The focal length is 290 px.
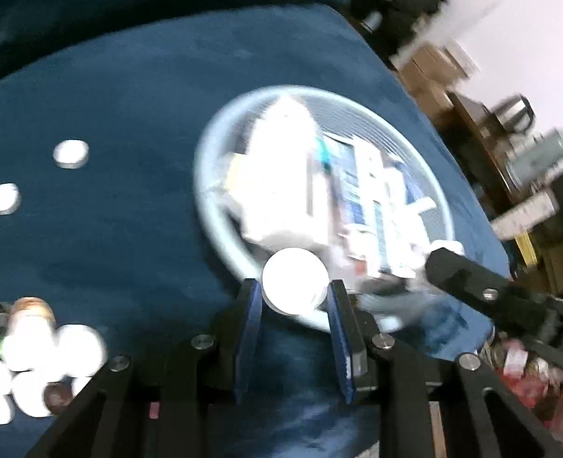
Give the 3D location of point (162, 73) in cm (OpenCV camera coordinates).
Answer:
(-17.6, -22.3, 34.8)

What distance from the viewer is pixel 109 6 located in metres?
0.295

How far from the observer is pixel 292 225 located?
18.2 cm

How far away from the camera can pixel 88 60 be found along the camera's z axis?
310 millimetres

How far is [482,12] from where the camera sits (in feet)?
3.446

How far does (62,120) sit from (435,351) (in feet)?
1.803

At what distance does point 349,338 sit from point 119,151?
0.306 metres

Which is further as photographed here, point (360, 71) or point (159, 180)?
point (360, 71)

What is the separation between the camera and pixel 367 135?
34.8 centimetres

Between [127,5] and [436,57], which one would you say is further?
[436,57]

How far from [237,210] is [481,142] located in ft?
4.038

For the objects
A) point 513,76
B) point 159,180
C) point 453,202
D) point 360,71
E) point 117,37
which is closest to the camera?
point 159,180

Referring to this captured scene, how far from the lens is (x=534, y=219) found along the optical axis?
0.809 m

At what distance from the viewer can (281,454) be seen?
7.82 inches

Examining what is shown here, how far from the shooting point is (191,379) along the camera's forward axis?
64mm

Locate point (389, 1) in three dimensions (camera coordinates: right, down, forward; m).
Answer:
(0.582, -1.256, 1.136)

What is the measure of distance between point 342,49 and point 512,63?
4.634 feet
